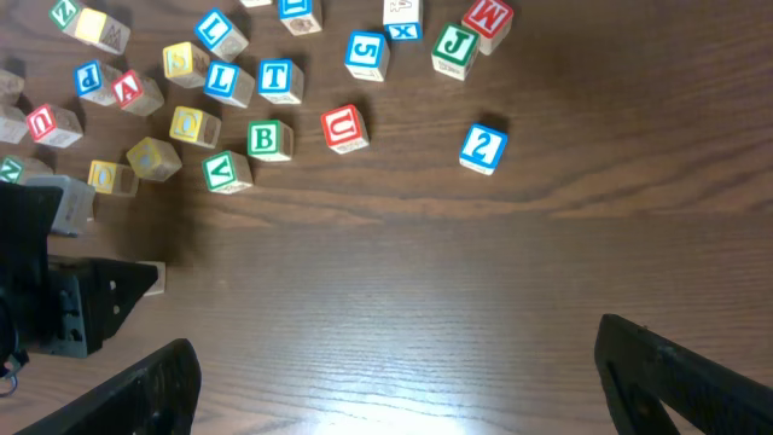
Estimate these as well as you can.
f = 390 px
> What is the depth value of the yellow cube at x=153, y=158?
14 inches
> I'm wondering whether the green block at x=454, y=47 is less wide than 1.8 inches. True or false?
true
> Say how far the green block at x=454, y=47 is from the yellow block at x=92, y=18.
14 inches
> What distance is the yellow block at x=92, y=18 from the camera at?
15 inches
